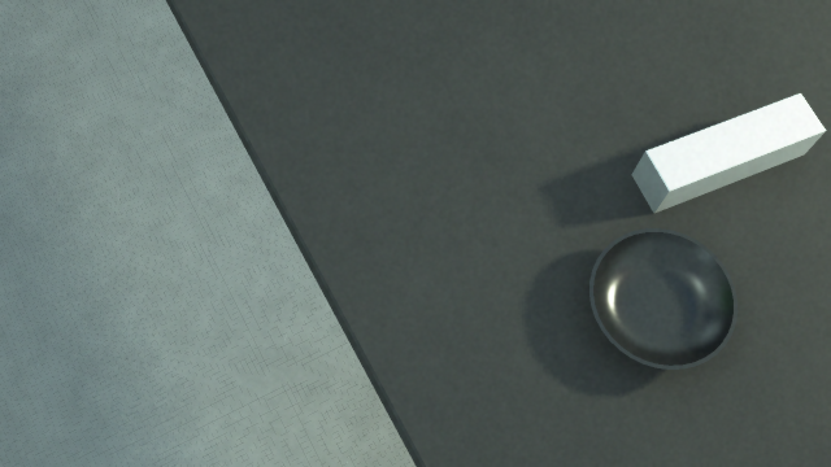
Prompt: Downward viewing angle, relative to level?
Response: Around 66°

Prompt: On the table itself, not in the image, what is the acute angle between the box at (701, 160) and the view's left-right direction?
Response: Around 24°

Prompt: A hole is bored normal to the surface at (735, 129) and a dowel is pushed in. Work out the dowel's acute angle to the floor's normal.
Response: Around 0°

